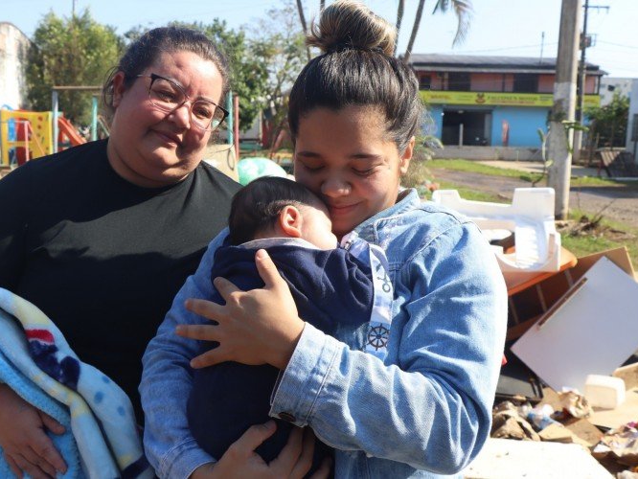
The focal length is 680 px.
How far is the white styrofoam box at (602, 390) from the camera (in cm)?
442.2
